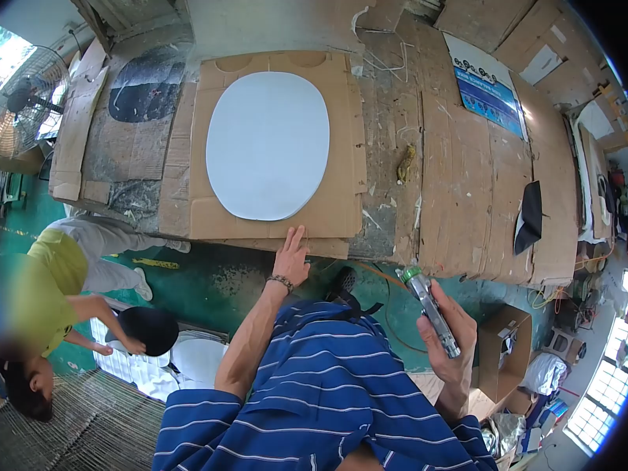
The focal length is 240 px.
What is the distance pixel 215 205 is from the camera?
64.4 centimetres

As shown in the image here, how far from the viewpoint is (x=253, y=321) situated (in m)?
0.449

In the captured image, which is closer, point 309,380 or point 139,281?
point 309,380

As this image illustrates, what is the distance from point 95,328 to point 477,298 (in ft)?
9.863

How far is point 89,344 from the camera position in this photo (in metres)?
0.719

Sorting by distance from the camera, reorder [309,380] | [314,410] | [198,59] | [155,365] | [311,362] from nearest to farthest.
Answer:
[314,410], [309,380], [311,362], [198,59], [155,365]

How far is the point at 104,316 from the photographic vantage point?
54.9 cm

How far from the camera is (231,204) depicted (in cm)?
63.4

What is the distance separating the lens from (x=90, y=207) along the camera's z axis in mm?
637

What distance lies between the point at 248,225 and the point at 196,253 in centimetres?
91.7

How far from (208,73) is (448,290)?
1.885 meters

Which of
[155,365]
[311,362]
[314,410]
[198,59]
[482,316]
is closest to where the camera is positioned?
[314,410]

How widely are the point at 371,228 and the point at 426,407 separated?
540 millimetres

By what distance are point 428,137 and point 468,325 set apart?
0.711 meters

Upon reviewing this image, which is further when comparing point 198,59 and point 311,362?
point 198,59

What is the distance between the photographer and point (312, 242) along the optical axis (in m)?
0.680

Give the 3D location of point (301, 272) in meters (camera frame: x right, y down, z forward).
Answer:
(-0.031, 0.089, 0.575)

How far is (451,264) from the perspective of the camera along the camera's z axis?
0.766m

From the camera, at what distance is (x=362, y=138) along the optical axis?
26.01 inches

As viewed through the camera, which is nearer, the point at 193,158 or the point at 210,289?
the point at 193,158

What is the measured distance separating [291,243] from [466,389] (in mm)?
515

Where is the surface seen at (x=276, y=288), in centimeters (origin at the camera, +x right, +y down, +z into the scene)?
(-8.1, 11.6, 51.4)

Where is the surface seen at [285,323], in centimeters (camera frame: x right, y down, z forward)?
(-6.2, 19.5, 50.5)
